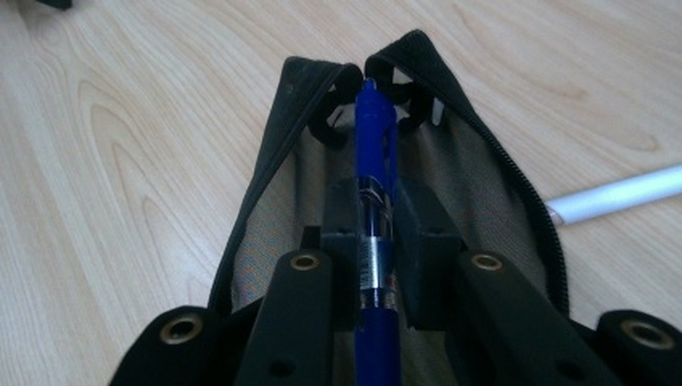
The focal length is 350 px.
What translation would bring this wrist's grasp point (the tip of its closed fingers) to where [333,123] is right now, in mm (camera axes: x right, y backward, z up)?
(-12, -80, 45)

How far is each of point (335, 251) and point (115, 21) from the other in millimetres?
293

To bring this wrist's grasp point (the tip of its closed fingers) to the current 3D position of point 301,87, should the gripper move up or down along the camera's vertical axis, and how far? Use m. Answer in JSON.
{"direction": "up", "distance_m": 0.046}

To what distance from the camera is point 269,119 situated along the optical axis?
13.3 cm

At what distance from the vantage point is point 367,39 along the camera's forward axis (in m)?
0.22

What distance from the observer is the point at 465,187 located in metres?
0.18

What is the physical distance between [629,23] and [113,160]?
31.8 cm

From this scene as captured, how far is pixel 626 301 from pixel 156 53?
1.006 feet

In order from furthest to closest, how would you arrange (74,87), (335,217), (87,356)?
(74,87), (87,356), (335,217)

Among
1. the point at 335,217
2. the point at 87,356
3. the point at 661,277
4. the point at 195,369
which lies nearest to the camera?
the point at 195,369

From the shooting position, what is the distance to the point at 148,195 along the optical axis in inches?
7.93

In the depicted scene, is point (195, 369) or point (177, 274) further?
point (177, 274)

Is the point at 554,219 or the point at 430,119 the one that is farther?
the point at 430,119

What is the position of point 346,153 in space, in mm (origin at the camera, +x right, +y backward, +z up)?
(3, -191, 21)

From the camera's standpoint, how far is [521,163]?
0.584 feet

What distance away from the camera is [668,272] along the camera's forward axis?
150mm

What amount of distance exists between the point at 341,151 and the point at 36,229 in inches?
7.28

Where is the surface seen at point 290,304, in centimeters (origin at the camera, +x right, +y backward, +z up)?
(-0.9, -6.1, -2.0)

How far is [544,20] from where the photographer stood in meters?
0.21

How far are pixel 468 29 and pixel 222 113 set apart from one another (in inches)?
6.33

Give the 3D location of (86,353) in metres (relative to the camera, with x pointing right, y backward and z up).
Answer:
(-0.126, -0.172, -0.079)

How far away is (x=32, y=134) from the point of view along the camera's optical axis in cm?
23.4

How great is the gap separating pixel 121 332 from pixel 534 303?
18.9 cm

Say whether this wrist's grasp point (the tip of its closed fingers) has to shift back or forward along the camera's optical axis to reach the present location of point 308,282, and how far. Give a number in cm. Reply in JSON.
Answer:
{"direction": "back", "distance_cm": 4.6}

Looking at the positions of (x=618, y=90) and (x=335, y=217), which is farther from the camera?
(x=618, y=90)

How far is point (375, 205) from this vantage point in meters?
0.10

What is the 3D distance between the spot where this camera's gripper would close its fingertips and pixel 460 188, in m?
0.08
